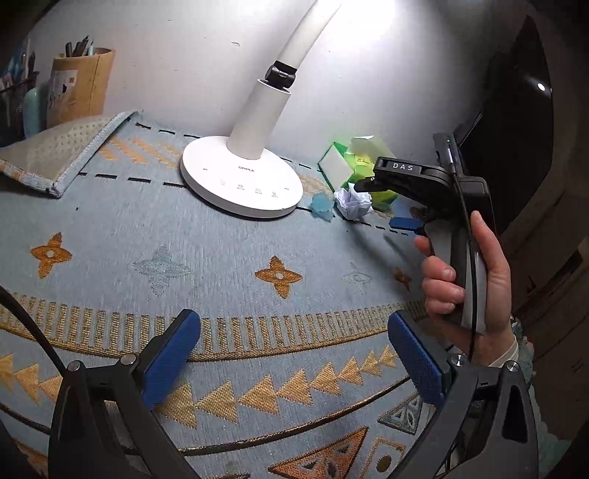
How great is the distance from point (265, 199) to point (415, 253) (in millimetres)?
302

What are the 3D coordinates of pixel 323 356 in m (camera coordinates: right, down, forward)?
(0.024, 0.087, 0.161)

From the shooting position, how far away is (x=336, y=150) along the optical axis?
364mm

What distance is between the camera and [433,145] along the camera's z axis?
0.423 meters

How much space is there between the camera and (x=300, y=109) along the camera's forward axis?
1.028 feet

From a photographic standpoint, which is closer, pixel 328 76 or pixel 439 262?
pixel 439 262

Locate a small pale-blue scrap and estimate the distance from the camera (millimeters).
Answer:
(323, 206), 284 millimeters

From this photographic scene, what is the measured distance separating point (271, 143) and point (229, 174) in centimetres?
15.2

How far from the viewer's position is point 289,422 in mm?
114

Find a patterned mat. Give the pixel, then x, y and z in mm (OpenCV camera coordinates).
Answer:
(221, 258), at (-58, 11, 179)

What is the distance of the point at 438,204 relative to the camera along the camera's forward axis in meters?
0.188

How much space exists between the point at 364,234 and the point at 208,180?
0.227m

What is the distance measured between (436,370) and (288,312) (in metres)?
0.127

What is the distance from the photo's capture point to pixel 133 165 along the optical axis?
0.632 feet

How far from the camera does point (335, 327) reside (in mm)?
186

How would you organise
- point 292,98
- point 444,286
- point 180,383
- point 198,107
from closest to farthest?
point 180,383, point 444,286, point 198,107, point 292,98

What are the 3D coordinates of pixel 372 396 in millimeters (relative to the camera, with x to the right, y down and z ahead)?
(68, 127, 151)

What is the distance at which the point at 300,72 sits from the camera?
0.261 meters

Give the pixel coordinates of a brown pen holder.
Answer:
[79,87]

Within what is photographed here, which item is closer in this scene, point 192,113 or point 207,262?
point 207,262
